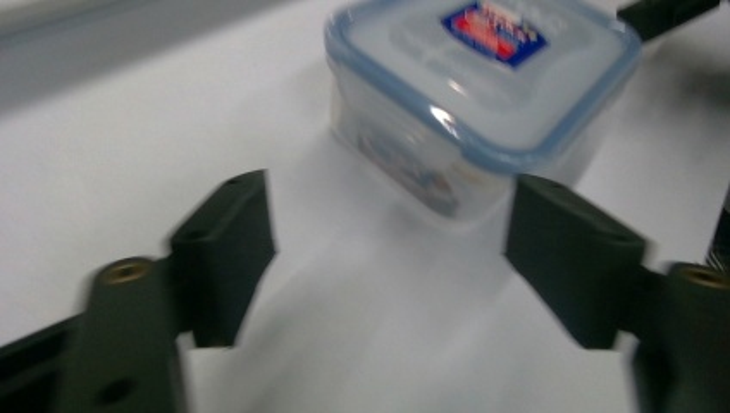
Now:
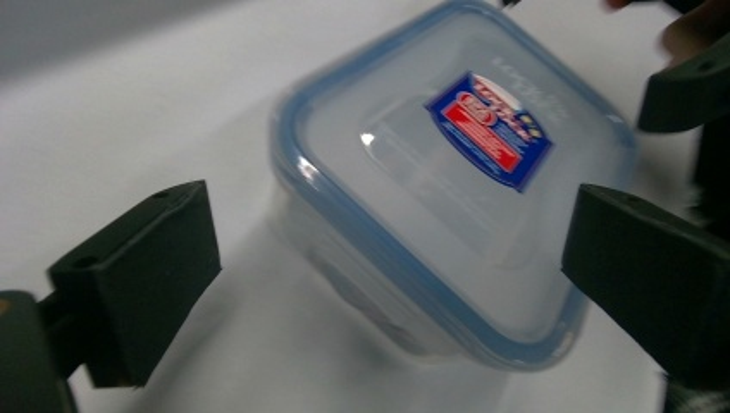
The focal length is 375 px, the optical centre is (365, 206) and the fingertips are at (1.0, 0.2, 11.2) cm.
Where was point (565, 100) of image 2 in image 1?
[566, 17]
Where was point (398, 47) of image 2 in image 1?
out of view
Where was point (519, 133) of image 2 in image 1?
[519, 36]
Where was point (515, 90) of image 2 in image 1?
[517, 10]
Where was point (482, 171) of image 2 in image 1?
[483, 58]
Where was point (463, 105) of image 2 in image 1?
[470, 19]
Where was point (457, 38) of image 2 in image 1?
out of view
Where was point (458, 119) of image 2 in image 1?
[465, 27]
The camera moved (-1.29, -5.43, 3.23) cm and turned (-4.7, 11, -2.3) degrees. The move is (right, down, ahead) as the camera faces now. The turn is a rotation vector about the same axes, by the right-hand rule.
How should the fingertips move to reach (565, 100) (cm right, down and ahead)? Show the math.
Match in image 1: (566, 17)
Lens distortion: small
With the camera's turn undone = (566, 17) rotated by (4.7, -11, 2.3) degrees = (495, 1)
Shift in y = 1 - 100 = -99 px
Pixels from centre = 1 - 206 = -205 px
Depth = (focal length · move down - pixels from centre · move ahead) / shift = (375 · (-5.43) - (-205) · 3.23) / (-99) = (-2036.25 - (-662.15)) / (-99) = -1374.1 / (-99) = 13.9 cm
Right of the camera = (x - centre x) · depth / focal length = (565 - 365) · 13.9 / 375 = 7.4 cm
Down from the camera = (y - centre y) · depth / focal length = (100 - 206) · 13.9 / 375 = -3.9 cm
Offset = (right, down, depth) - fingertips = (7.4, -3.9, 13.9) - (1.0, 0.2, 11.2) = (6.4, -4.1, 2.7) cm
Between the fingers? no
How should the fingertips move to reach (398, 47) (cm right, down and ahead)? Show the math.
Match in image 1: out of view, so can't triangulate
Depth by eye ≈ 11.7 cm
Right of the camera = (x - centre x) · depth / focal length = (398 - 365) · 11.7 / 375 = 1.0 cm
Down from the camera = (y - centre y) · depth / focal length = (47 - 206) · 11.7 / 375 = -5.0 cm
Offset = (right, down, depth) - fingertips = (1.0, -5.0, 11.7) - (1.0, 0.2, 11.2) = (0.0, -5.2, 0.5) cm
Between the fingers? no
